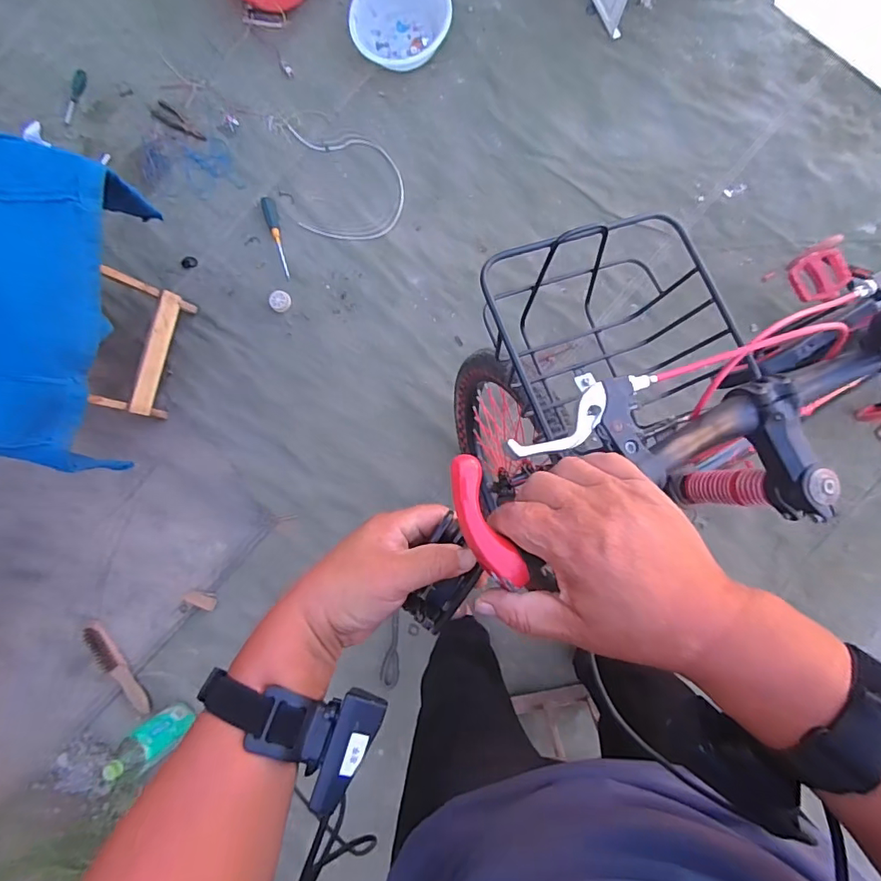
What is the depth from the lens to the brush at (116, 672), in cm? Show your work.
Edges: (87, 625), (147, 715)
Real size across the view ≈ 26.9 cm
Apparent size = √((147 - 87)² + (715 - 625)²) = 108 px
Focal length ≈ 500 px
Depth = focal length × real size / apparent size = 500 × 26.9 / 108 = 124.5 cm
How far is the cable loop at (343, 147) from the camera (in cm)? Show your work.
Edges: (284, 122), (394, 229)
Real size across the view ≈ 37.8 cm
Apparent size = √((394 - 284)² + (229 - 122)²) = 153 px
Depth = focal length × real size / apparent size = 500 × 37.8 / 153 = 123.5 cm
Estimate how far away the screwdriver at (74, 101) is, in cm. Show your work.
Edges: (81, 69), (67, 126)
Real size across the view ≈ 14.6 cm
Apparent size = √((81 - 67)² + (126 - 69)²) = 59 px
Depth = focal length × real size / apparent size = 500 × 14.6 / 59 = 123.7 cm
